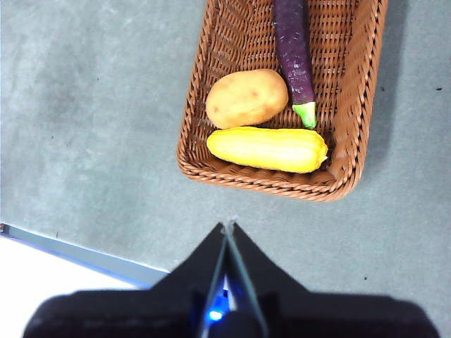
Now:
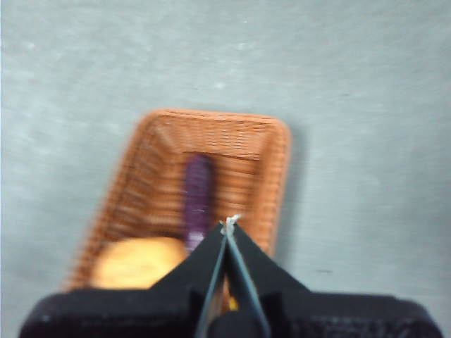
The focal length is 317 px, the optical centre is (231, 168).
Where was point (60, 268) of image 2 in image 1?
[166, 118]
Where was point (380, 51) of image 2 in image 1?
out of view
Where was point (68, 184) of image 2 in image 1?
[158, 45]
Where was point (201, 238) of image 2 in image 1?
[297, 66]
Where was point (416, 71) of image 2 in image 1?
out of view
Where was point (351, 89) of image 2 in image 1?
out of view
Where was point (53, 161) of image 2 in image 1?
[140, 26]
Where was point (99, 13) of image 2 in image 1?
out of view
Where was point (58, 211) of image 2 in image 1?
[154, 71]
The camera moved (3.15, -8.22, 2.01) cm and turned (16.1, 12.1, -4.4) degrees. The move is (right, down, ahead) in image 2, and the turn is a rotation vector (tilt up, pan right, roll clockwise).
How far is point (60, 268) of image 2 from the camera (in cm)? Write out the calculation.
Same point in image 1: (166, 118)
Lens distortion: small
With the camera's turn undone = (166, 118) rotated by (-16.1, -12.1, 4.4) degrees = (93, 200)
Disparity in y = 200 − 268 = -68 px
Pixels from centre = 200 − 168 = 32 px
Depth = (focal length × move down − pixels from centre × move ahead) ÷ disparity = (317 × (-8.22) − 32 × 2.01) ÷ (-68) = (-2605.74 − 64.32) ÷ (-68) = -2670.06 ÷ (-68) = 39.3 cm
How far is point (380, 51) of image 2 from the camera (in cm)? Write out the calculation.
Same point in image 1: out of view, so can't triangulate
Depth ≈ 47.1 cm
